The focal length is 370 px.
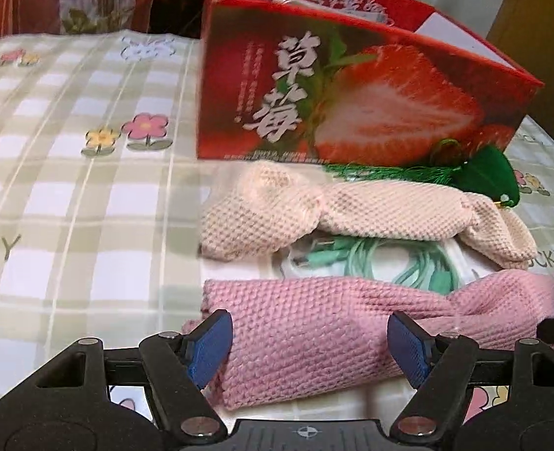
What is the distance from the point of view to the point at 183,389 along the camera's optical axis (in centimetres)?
7.4

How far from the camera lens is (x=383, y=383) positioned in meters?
0.184

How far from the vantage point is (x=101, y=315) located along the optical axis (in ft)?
0.598

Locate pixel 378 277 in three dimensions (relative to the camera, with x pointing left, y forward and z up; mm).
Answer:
(-66, 233, -34)

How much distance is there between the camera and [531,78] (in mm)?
258

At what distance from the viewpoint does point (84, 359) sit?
0.273 feet

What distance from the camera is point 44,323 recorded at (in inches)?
6.69

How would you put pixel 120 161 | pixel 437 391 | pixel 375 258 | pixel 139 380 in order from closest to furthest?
pixel 437 391, pixel 139 380, pixel 375 258, pixel 120 161

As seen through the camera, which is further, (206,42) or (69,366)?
(206,42)

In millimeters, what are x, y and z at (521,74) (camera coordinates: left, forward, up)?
(-214, 254, 137)

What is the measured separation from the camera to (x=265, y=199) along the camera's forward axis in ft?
0.699

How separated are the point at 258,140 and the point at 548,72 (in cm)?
78.4

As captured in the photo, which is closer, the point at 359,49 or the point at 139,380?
the point at 139,380

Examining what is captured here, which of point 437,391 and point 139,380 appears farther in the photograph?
point 139,380

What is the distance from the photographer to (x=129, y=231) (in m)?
0.224

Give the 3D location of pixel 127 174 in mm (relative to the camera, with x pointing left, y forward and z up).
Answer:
(113, 258, 38)

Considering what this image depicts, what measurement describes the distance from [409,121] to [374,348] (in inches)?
7.82

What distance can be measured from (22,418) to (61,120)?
0.306 meters

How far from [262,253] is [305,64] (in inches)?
5.11

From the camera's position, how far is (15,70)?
338 millimetres

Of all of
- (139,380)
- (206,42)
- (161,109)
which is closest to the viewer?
(139,380)

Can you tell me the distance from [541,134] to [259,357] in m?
0.639

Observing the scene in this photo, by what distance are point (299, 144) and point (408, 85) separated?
9.8cm
